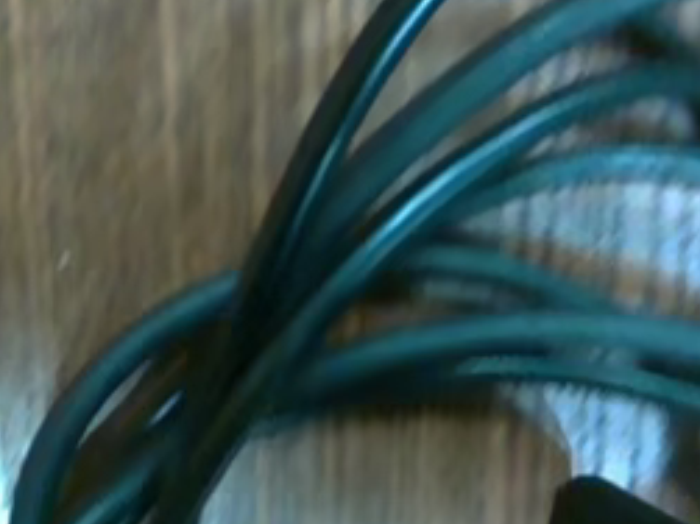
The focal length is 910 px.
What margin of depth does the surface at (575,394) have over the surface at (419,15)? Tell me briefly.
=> The gap is 2.4 cm.
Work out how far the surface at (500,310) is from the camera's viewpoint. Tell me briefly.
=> It's 9.3 cm away.
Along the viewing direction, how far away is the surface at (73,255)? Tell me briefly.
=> Close to 9.2 cm.
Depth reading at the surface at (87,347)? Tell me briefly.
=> Close to 9.5 cm.
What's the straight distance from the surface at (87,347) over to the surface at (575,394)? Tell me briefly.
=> They're about 5.3 cm apart.
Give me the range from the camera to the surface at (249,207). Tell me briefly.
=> The depth is 9.4 cm.
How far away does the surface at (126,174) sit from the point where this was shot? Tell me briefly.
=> Its depth is about 9.0 cm.
